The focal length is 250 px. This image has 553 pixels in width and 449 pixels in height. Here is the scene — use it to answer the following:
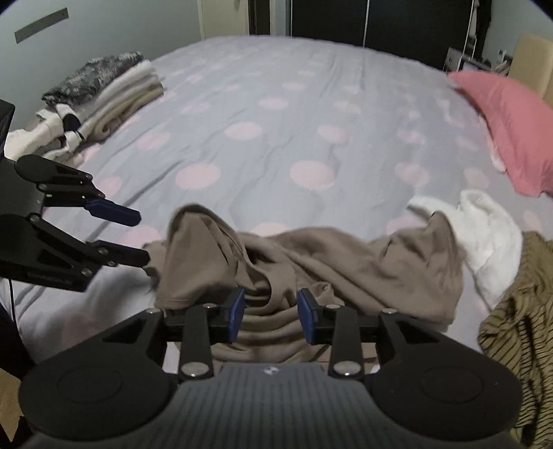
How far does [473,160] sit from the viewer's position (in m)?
0.471

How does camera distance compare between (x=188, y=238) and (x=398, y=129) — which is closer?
(x=188, y=238)

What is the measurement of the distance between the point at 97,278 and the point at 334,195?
0.358 m

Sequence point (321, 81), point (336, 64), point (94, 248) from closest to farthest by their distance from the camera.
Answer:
1. point (94, 248)
2. point (321, 81)
3. point (336, 64)

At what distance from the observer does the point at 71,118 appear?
41.1 centimetres

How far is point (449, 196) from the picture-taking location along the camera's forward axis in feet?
1.259

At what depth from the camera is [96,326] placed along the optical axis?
24.4 cm

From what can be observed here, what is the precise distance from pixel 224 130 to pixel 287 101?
0.200 meters

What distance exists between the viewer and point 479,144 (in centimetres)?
52.7

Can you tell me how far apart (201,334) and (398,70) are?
50.36 inches

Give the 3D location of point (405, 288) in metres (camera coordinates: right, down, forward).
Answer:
(0.137, 0.060, 0.237)

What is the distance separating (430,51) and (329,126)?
2.207 metres

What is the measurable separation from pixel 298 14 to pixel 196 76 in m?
2.003

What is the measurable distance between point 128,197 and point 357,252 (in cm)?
35.0

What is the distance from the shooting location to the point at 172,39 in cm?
193.7

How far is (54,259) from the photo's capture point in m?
0.124

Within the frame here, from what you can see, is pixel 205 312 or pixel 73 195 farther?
pixel 73 195

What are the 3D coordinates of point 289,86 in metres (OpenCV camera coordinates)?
(0.049, -0.414, 0.660)

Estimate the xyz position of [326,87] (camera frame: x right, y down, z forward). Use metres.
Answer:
(0.158, -0.420, 0.666)

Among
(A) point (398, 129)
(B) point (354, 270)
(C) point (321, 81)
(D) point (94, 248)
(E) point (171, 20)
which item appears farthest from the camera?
(E) point (171, 20)

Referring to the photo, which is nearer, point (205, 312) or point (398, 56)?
point (205, 312)

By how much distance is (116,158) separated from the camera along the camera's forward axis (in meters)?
0.447

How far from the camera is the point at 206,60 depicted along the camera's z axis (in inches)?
35.61
